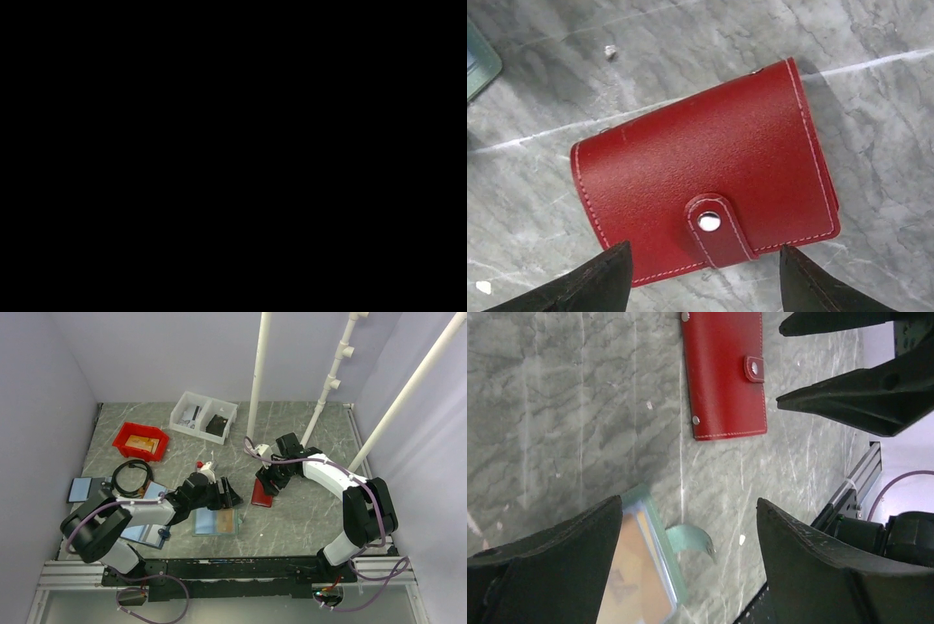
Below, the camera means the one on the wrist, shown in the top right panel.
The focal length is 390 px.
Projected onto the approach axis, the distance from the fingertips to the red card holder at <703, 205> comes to 2.3 centimeters.
